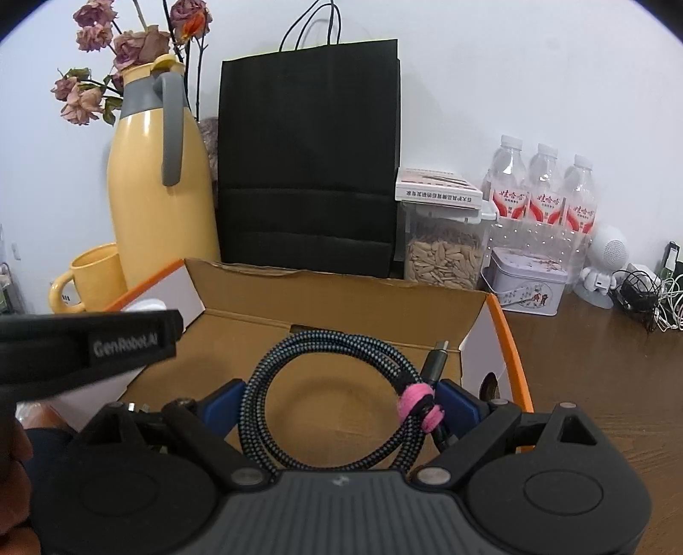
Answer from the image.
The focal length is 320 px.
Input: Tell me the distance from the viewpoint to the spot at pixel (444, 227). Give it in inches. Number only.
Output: 14.1
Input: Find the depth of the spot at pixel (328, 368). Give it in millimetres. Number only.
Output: 286
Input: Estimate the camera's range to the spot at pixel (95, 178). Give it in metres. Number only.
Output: 0.580
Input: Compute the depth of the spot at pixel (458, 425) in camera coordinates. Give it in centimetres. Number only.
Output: 10.8
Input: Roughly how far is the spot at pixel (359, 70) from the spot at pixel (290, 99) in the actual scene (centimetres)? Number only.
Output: 9.8
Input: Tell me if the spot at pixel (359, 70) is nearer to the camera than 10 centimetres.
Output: no
